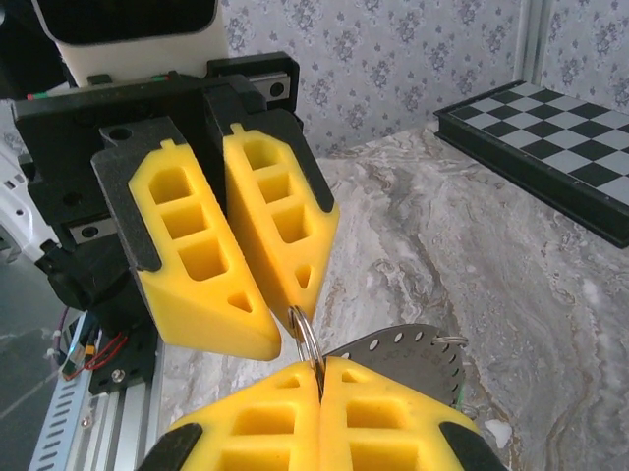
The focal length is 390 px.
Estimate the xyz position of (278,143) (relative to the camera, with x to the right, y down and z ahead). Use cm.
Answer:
(-1.2, -2.9, 12.1)

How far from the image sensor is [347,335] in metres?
0.41

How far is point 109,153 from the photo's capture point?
0.10 metres

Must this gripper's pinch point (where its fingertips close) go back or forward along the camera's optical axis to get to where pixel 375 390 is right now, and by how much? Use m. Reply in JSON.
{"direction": "back", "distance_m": 0.019}

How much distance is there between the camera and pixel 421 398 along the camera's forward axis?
71 mm

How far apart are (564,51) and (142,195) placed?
0.82 meters

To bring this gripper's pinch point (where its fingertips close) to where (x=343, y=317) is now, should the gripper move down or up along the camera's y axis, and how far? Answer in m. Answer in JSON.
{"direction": "down", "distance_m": 0.055}

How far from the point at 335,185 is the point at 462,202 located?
0.20 metres

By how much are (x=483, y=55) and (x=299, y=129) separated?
75.1cm

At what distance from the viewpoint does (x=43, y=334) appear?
0.51 meters

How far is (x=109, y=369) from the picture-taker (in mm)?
428

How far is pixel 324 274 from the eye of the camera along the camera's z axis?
11.0 centimetres

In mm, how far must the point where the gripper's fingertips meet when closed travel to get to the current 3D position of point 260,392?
22

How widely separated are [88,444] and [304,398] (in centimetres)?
41.4

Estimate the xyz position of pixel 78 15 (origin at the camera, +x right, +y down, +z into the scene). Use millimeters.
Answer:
(-69, -64, 110)

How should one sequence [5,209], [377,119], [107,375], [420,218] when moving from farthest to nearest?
[377,119]
[420,218]
[107,375]
[5,209]

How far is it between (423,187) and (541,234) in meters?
0.17

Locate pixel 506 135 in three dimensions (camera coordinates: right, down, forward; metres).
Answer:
(0.277, -0.145, 0.553)

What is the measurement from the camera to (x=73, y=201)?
0.13 meters

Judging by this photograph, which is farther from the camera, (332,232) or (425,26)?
(425,26)

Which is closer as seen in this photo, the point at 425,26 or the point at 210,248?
the point at 210,248

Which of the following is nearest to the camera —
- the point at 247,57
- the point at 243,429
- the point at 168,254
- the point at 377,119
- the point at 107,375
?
the point at 243,429

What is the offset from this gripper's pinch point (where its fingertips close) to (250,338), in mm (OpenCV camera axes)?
(-18, -10, 3)

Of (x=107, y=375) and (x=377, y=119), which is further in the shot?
(x=377, y=119)

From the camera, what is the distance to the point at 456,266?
44.4 cm

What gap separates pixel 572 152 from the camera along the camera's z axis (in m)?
0.49

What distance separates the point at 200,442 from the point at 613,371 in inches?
15.06
